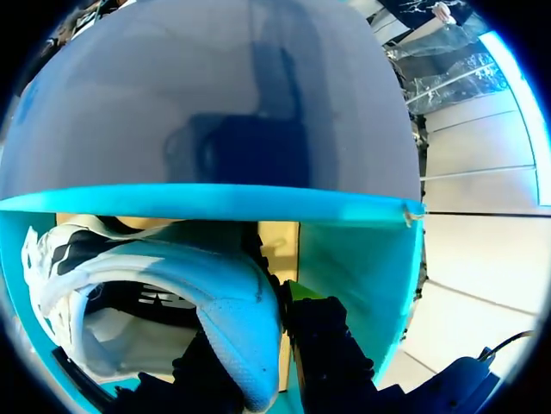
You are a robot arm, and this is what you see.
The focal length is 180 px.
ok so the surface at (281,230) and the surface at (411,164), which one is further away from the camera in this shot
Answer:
The surface at (411,164)
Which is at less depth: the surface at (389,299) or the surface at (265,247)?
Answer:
The surface at (389,299)
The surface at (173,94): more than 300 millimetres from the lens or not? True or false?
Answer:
False
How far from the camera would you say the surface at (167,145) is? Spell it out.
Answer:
One hundred sixty-three millimetres
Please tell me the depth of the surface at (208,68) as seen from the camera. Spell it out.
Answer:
One hundred seventy millimetres
